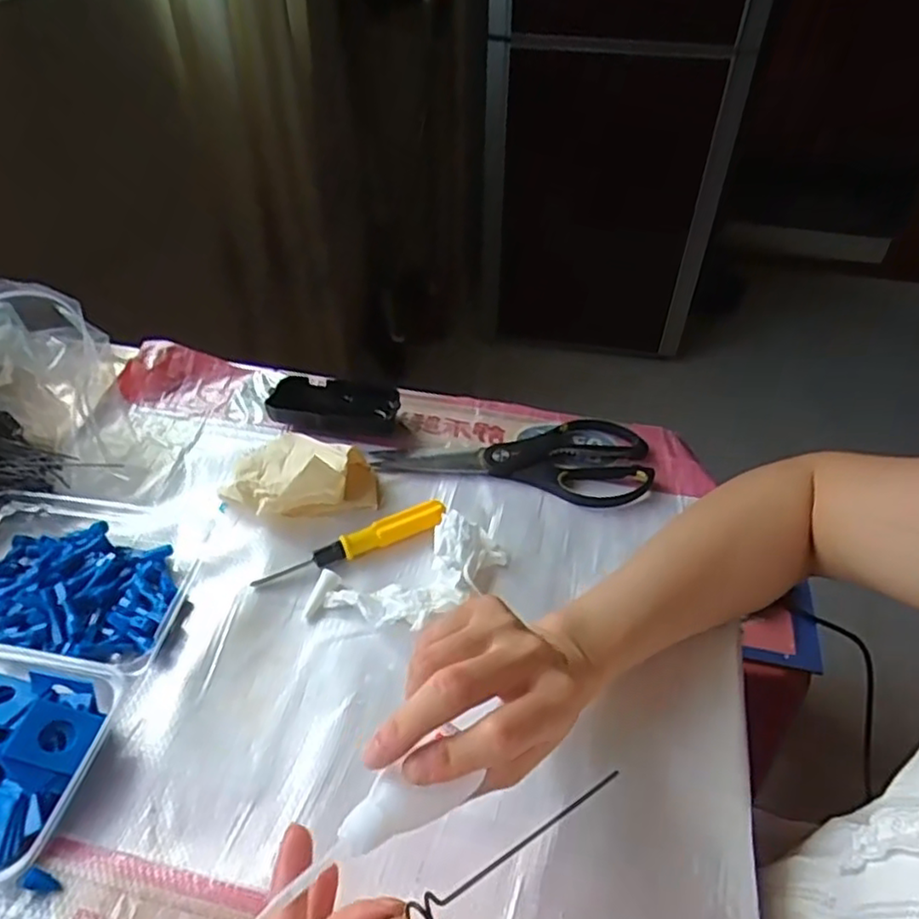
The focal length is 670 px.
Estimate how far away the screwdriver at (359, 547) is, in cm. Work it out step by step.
Opposite edges: (251, 586), (445, 508)
Actual span across the line of sight: about 14.7 cm
Span in the image = sqrt((445 - 251)^2 + (586 - 508)^2) = 209 px
Depth = focal length * actual span / span in the image = 670 * 14.7 / 209 = 47.1 cm
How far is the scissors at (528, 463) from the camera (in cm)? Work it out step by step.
Opposite edges: (374, 451), (643, 496)
Actual span across the line of sight: about 22.4 cm
Span in the image = sqrt((643 - 374)^2 + (496 - 451)^2) = 273 px
Depth = focal length * actual span / span in the image = 670 * 22.4 / 273 = 55.0 cm
